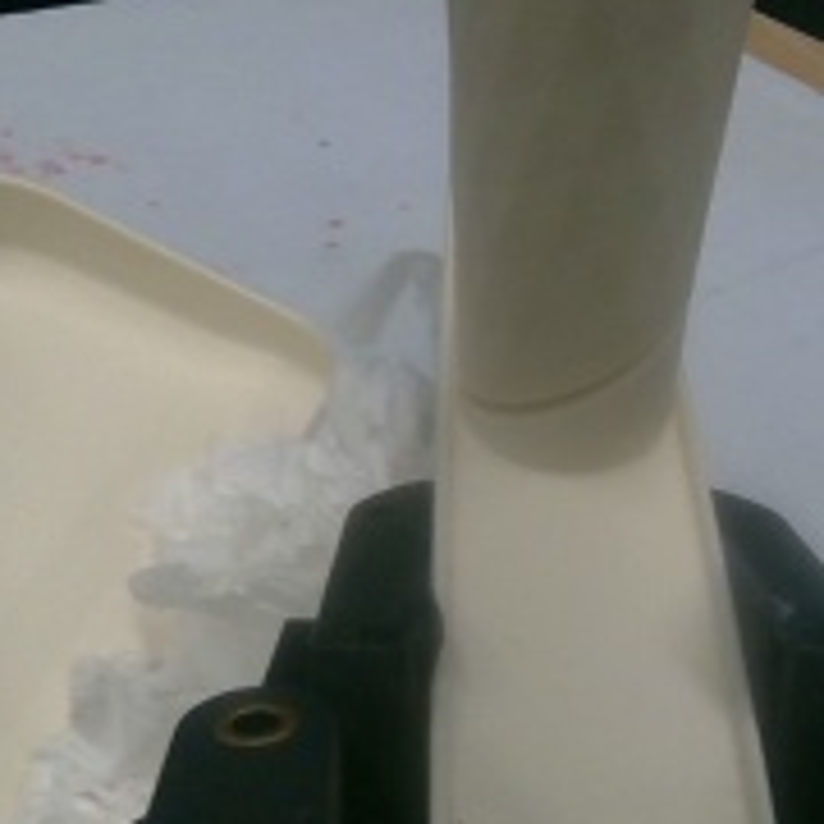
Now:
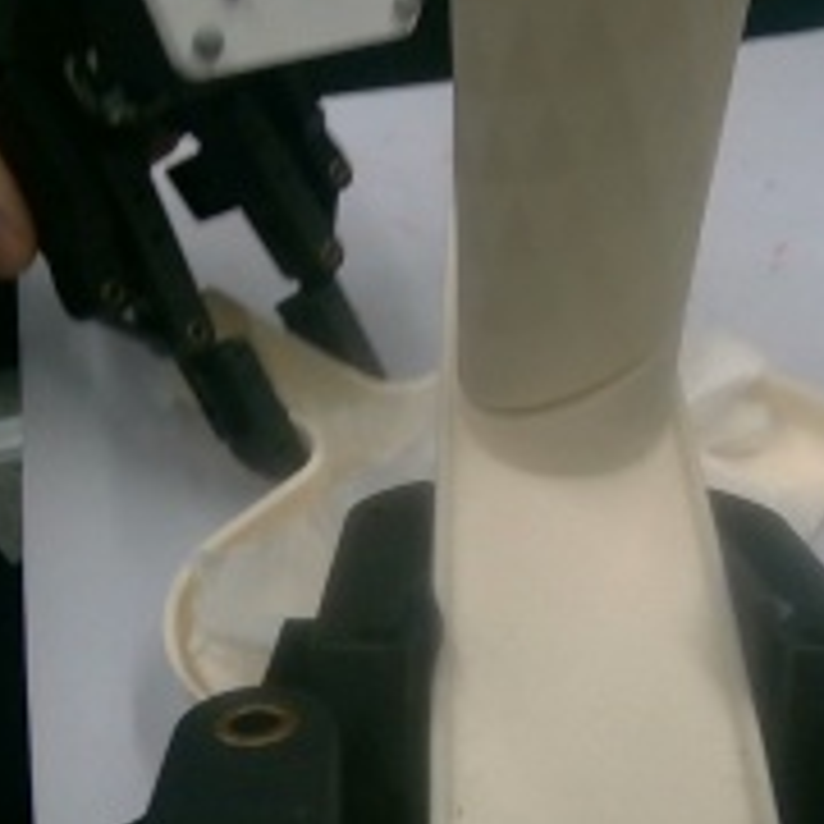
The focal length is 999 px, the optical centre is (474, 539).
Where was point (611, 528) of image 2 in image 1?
moved
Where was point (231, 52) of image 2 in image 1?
out of view
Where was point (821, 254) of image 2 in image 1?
[385, 227]
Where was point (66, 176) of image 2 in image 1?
out of view
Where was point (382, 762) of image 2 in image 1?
on the gripper
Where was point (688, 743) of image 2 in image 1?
moved
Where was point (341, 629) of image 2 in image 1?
on the gripper
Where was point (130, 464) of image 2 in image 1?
out of view
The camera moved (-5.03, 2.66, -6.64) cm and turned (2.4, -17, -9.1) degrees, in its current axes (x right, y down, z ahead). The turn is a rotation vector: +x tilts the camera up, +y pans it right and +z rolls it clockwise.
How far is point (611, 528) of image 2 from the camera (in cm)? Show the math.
In image 1: it moved, so can't triangulate
Estimated depth ≈ 9.7 cm
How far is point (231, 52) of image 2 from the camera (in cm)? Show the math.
In image 1: out of view, so can't triangulate
Estimated depth ≈ 18.5 cm
